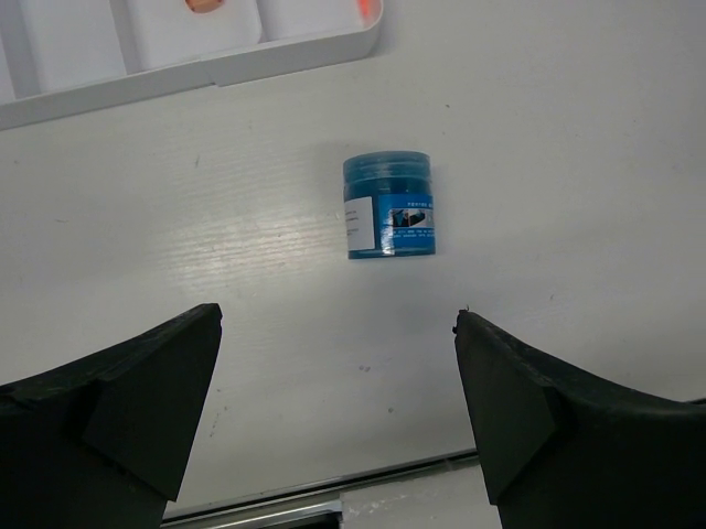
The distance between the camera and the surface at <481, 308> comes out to 0.352 metres.
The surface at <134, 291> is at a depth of 0.341 metres.
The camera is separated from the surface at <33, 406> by 0.064 metres.
